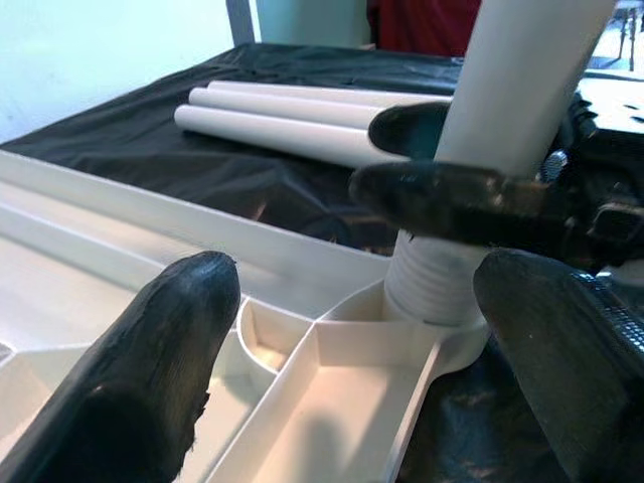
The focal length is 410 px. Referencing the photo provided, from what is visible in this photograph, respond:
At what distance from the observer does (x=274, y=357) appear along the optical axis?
0.619 ft

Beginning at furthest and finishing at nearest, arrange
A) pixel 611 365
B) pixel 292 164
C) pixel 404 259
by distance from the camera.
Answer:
pixel 292 164
pixel 404 259
pixel 611 365

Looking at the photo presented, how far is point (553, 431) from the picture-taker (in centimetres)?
7.2

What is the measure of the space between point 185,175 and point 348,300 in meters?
0.236

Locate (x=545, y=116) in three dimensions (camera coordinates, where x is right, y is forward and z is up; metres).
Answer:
(0.067, 0.125, 0.039)

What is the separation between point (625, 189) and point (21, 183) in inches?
17.28

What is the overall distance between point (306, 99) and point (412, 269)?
269 millimetres

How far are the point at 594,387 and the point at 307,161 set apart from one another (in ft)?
1.046

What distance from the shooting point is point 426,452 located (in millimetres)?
157

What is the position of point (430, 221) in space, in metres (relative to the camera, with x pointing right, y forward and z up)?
(0.032, 0.128, 0.006)

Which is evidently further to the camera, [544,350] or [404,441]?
[404,441]

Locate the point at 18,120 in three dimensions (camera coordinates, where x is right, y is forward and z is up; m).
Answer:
(-0.405, 0.531, 0.161)

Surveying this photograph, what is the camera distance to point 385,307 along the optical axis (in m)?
0.197

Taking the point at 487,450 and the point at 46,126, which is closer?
the point at 487,450

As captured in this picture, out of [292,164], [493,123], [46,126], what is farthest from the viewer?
[46,126]

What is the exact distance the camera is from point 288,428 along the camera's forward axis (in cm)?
16.2

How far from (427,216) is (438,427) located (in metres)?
0.092

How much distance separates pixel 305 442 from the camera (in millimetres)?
157

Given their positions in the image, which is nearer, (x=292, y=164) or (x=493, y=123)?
(x=493, y=123)

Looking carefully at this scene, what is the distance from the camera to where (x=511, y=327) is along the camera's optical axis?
0.085 meters

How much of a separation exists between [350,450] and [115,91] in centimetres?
68.3

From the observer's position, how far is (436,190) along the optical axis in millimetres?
124

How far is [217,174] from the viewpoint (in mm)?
357
